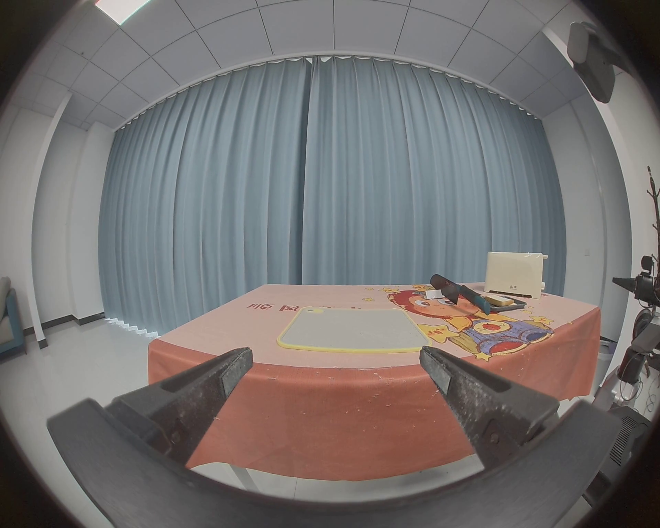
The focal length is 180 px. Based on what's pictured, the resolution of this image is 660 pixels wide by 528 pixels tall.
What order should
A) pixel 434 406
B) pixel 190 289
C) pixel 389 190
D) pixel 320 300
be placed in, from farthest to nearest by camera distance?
pixel 190 289 > pixel 389 190 > pixel 320 300 > pixel 434 406

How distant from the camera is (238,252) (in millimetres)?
1295

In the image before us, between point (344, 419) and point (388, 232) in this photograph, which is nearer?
point (344, 419)

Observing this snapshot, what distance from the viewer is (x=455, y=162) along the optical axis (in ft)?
3.87

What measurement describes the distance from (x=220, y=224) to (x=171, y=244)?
597 mm

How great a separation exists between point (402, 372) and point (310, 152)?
139.4 centimetres

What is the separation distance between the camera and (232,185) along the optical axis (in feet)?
4.13

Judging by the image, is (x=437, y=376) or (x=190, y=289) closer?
(x=437, y=376)

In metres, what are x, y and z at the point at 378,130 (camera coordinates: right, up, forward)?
(0.387, 1.068, 1.190)

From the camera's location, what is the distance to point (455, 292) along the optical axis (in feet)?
1.46

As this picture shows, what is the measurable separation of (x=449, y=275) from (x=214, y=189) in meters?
2.04

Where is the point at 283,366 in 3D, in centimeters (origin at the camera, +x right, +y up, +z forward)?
(-6.1, -13.4, 21.3)

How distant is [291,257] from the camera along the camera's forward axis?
1252 mm

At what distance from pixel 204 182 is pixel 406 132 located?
1.72m

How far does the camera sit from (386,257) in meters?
1.25

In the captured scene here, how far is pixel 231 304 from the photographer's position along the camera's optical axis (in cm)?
47.0

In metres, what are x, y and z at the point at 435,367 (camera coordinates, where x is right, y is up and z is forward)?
(0.052, -0.051, 0.073)

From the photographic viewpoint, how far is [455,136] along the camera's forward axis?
45.74 inches

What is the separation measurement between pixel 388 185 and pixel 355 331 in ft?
3.93

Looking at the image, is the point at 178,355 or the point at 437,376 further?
the point at 178,355

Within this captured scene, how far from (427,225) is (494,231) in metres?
0.70

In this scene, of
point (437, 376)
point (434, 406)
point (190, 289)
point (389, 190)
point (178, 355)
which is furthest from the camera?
point (190, 289)

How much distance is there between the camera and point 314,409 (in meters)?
0.18
